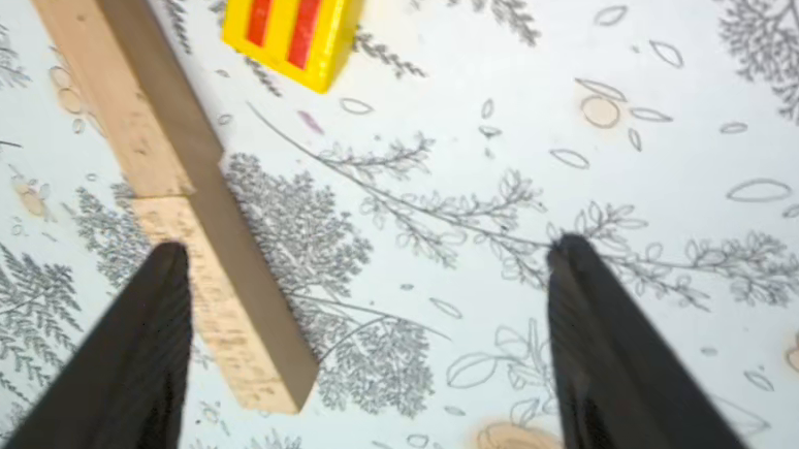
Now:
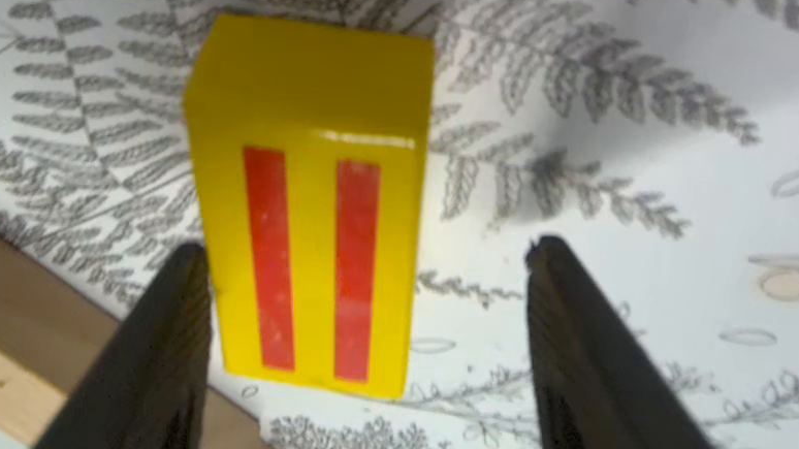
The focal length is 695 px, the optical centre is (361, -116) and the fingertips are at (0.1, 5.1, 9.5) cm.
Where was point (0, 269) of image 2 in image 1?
out of view
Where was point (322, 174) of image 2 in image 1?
out of view
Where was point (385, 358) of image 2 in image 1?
[320, 47]
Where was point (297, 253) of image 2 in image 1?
out of view
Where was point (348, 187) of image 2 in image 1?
out of view
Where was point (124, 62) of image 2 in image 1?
out of view
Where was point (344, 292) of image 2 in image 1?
out of view
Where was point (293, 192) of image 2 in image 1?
out of view
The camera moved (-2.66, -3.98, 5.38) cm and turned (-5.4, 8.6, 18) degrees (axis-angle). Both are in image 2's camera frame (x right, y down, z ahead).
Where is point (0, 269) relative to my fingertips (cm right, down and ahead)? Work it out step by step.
In image 1: out of view, so can't triangulate
Depth ≈ 12.0 cm
Right of the camera ≈ -6.3 cm
Down from the camera ≈ 6.2 cm
From the fingertips = (right, down, depth) - fingertips = (-6.3, 6.2, 12.0) - (0.1, 5.1, 9.5) = (-6.4, 1.1, 2.5) cm
Would the fingertips close on that exact spot? no
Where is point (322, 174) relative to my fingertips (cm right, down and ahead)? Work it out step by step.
In image 1: out of view, so can't triangulate
Depth ≈ 8.1 cm
Right of the camera ≈ -0.5 cm
Down from the camera ≈ 3.2 cm
From the fingertips = (right, down, depth) - fingertips = (-0.5, 3.2, 8.1) - (0.1, 5.1, 9.5) = (-0.6, -1.9, -1.4) cm
Would the fingertips close on that exact spot? no
